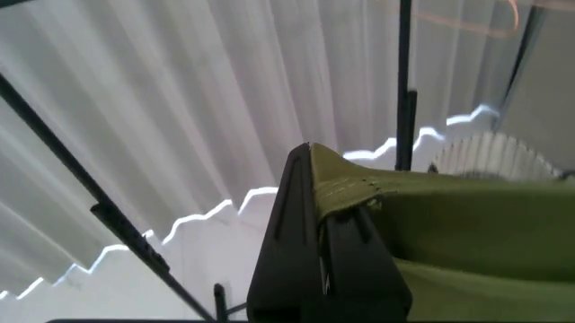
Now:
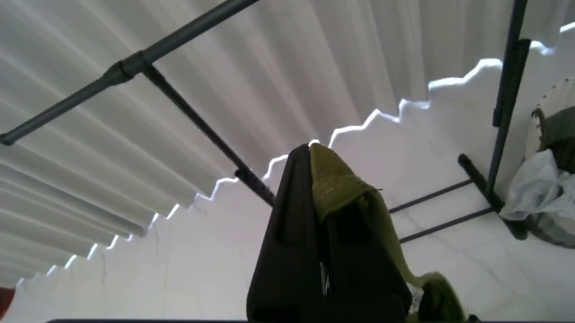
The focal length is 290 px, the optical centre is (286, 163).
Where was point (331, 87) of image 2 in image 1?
[248, 145]
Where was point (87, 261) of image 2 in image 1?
out of view
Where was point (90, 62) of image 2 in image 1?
out of view
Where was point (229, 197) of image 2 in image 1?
[113, 269]
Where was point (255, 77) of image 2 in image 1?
[164, 123]
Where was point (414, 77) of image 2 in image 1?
[329, 145]
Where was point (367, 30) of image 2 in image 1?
[284, 91]
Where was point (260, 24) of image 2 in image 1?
[173, 67]
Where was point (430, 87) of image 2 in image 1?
[345, 158]
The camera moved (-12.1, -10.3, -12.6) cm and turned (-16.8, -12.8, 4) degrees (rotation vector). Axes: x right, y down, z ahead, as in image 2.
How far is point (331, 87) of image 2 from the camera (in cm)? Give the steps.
Same point in image 1: (248, 145)
Lens distortion: small
With the camera's turn undone = (248, 145) rotated by (16.8, 12.8, -4) degrees = (309, 56)
Shift in y = 56 - 87 = -31 px
Pixels from centre = 56 - 163 = -107 px
Depth = (focal length * move down - pixels from centre * move ahead) / shift = (290 * (-10.3) - (-107) * (-12.6)) / (-31) = (-2987 - 1348.2) / (-31) = -4335.2 / (-31) = 139.8 cm
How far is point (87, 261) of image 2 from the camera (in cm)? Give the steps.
Same point in image 1: out of view, so can't triangulate
Estimated depth ~ 202.5 cm
